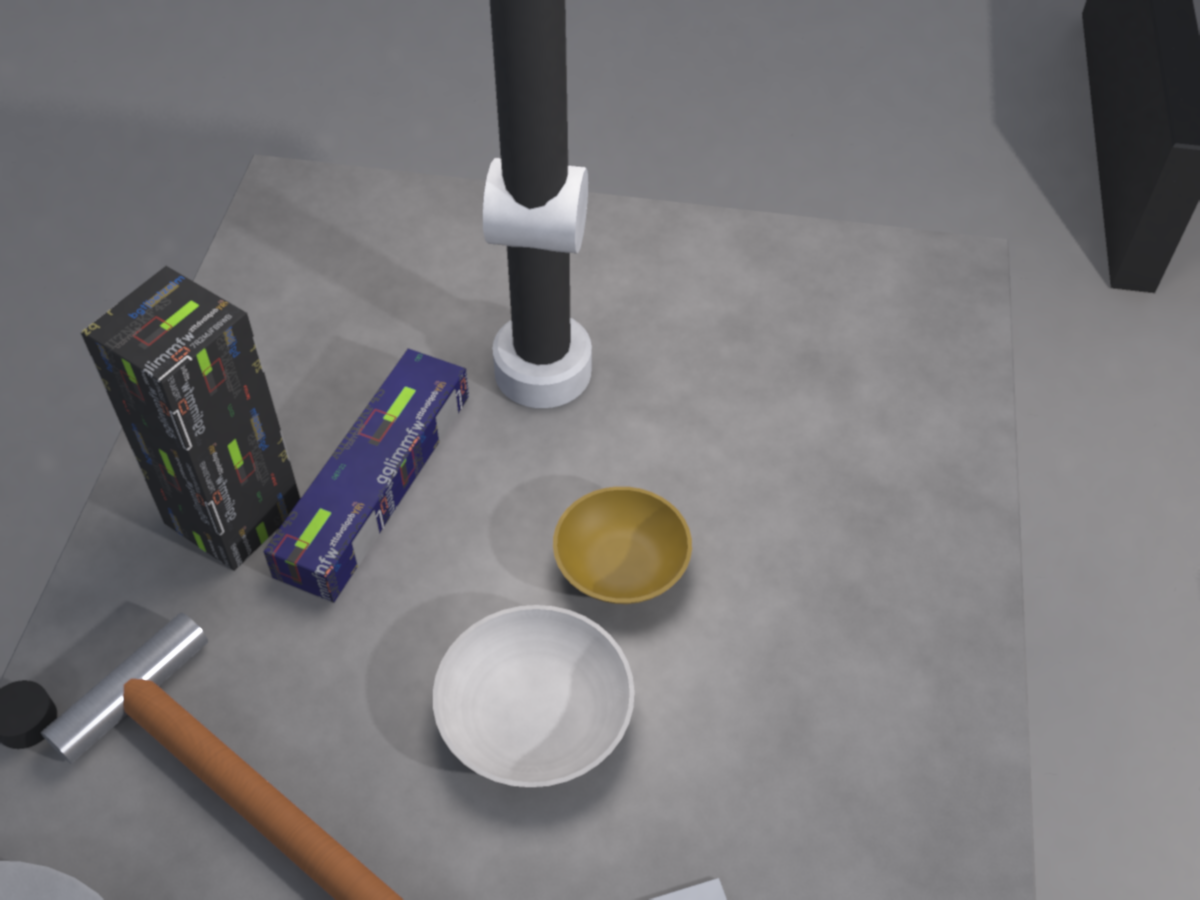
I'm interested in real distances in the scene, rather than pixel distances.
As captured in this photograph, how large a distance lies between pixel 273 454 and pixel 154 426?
0.093m

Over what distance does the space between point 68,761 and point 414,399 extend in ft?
1.092

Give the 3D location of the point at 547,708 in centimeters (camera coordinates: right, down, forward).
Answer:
(-3.4, 16.5, 85.7)

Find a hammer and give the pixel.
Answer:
(208, 758)

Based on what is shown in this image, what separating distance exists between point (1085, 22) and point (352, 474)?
2.109 meters

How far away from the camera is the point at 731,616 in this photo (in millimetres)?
904

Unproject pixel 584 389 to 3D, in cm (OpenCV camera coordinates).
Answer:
(-1.2, -4.6, 102.0)

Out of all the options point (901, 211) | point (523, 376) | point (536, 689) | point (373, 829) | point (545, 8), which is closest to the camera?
point (545, 8)

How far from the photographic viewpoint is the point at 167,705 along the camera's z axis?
0.834 metres

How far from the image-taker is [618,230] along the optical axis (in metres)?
1.134

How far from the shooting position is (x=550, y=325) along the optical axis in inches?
37.87

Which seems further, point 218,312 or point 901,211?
point 901,211

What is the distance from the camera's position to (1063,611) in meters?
1.768

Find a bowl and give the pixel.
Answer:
[533,696]

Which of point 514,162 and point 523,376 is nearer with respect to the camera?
point 514,162

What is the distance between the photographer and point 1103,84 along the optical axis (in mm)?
2340

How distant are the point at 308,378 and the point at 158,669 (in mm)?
269

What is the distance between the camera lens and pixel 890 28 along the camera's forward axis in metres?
2.551

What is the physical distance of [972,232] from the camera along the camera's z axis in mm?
2209
